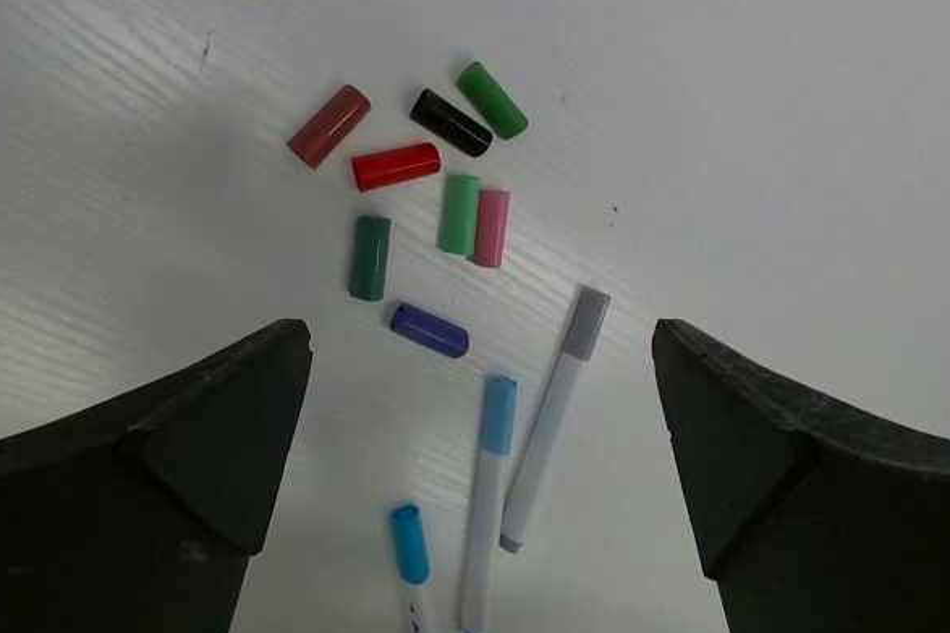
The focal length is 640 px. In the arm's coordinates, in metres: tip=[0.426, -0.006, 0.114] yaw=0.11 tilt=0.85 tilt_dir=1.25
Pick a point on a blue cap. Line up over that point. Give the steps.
Blue cap: at (408, 535)
Going straight down, the gripper lands at: (381, 274)
Error right in the image ~ 0.009 m
Error up in the image ~ -0.110 m
Image right, in the arm's axes = (cos(yaw), sin(yaw)) = (cos(0.11), sin(0.11)) = (0.994, 0.110)
Image up, in the arm's axes = (-sin(yaw), cos(yaw)) = (-0.110, 0.994)
Move = error right * image right + error up * image up = 0.009 * (0.994, 0.110) + (-0.110) * (-0.110, 0.994) = (0.021, -0.108) m
New position = tip + move = (0.426, -0.006) + (0.021, -0.108) = (0.447, -0.114) m
Length of the move = sqrt(0.021**2 + (-0.108)**2) = 0.110 m
Already lined up (within 0.02 m)? 0.110 >= 0.02, so no
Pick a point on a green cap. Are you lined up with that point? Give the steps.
Green cap: at (476, 83)
Going straight down, the gripper lands at: (381, 274)
Error right in the image ~ 0.037 m
Error up in the image ~ 0.069 m
Image right, in the arm's axes = (cos(yaw), sin(yaw)) = (cos(0.11), sin(0.11)) = (0.994, 0.110)
Image up, in the arm's axes = (-sin(yaw), cos(yaw)) = (-0.110, 0.994)
Move = error right * image right + error up * image up = 0.037 * (0.994, 0.110) + 0.069 * (-0.110, 0.994) = (0.029, 0.073) m
New position = tip + move = (0.426, -0.006) + (0.029, 0.073) = (0.455, 0.067) m
Length of the move = sqrt(0.029**2 + 0.073**2) = 0.079 m
Lined up (within 0.02 m)? 0.079 >= 0.02, so no
